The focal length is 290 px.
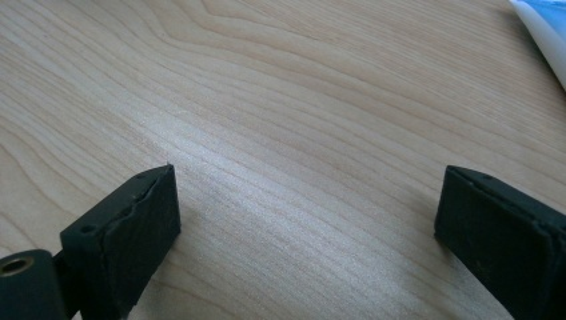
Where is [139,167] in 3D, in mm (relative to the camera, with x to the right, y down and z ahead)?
(-55, 3, 110)

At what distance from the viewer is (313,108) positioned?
12.3cm

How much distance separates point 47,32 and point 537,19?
0.234m

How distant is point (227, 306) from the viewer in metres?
0.088

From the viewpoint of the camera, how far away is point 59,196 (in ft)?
0.344

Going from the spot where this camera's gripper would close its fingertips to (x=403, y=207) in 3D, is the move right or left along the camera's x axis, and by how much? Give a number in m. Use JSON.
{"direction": "right", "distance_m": 0.034}

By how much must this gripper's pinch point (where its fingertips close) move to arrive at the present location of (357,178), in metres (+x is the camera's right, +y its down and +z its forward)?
(0.019, 0.000, -0.005)

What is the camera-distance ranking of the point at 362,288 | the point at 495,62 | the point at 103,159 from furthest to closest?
the point at 495,62 > the point at 103,159 > the point at 362,288

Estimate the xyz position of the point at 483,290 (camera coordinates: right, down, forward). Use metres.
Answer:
(0.063, 0.041, 0.090)

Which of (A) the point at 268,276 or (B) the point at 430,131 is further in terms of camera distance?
(B) the point at 430,131

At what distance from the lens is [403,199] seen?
0.340ft

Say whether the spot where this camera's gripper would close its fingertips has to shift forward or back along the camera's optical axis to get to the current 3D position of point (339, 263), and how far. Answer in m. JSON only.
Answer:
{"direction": "back", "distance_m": 0.019}

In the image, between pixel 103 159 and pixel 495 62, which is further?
pixel 495 62

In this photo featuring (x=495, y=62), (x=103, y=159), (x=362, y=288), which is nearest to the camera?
(x=362, y=288)

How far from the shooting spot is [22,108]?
0.123 m

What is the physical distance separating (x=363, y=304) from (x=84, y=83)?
0.145m

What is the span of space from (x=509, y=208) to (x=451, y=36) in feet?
0.377

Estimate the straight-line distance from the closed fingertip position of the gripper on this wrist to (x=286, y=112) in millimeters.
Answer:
29

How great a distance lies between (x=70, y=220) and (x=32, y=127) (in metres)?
0.049

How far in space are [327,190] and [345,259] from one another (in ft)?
0.081

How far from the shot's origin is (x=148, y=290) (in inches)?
3.55

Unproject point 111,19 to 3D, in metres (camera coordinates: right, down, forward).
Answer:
(-0.089, -0.073, 0.150)

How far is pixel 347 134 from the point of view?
0.117 metres

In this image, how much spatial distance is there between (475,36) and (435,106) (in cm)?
5.4

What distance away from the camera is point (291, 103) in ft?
0.408

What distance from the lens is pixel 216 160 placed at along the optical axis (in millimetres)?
112

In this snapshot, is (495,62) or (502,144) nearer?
(502,144)
